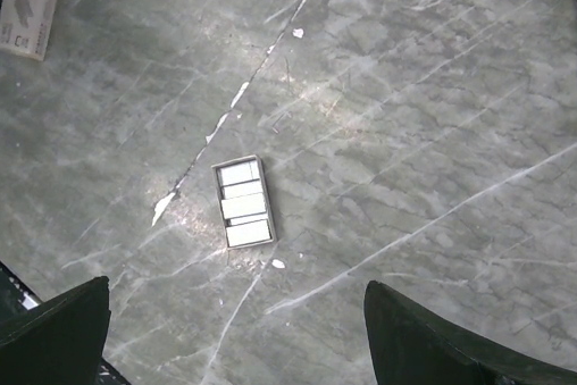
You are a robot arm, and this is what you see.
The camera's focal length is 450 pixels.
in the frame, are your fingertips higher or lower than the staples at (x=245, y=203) Lower.
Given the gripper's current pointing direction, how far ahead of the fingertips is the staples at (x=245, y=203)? ~10.9 centimetres.
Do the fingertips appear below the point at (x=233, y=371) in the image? No.
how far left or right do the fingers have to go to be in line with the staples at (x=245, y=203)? Right 0.1 centimetres.
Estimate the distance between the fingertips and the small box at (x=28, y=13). ~29.6 centimetres.
